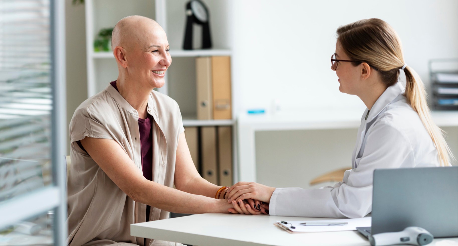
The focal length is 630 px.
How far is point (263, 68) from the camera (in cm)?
381.2
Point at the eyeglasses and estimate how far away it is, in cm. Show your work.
Location: (335, 60)
Opposite edges: (330, 62), (360, 61)
Apparent span = sqrt((360 - 330)^2 + (62 - 61)^2) = 30 px
Physical span: about 9.4 cm
Depth = focal length * physical span / apparent span = 630 * 9.4 / 30 = 197.4 cm
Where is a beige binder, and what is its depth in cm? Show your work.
Location: (221, 87)
Opposite edges: (220, 56), (222, 118)
Apparent span = sqrt((222 - 220)^2 + (118 - 56)^2) = 62 px
Physical span: about 33.6 cm
Depth = focal length * physical span / apparent span = 630 * 33.6 / 62 = 341.4 cm
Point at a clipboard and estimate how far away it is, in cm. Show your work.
Location: (324, 228)
Opposite edges: (275, 225), (371, 222)
Apparent span = sqrt((371 - 275)^2 + (225 - 222)^2) = 96 px
Physical span: about 25.4 cm
Depth = focal length * physical span / apparent span = 630 * 25.4 / 96 = 166.7 cm
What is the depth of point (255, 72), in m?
3.82
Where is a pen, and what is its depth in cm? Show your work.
Location: (324, 223)
Opposite edges: (299, 224), (347, 223)
Apparent span = sqrt((347 - 299)^2 + (224 - 223)^2) = 48 px
Physical span: about 13.0 cm
Depth = focal length * physical span / apparent span = 630 * 13.0 / 48 = 170.6 cm
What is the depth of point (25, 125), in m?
1.26
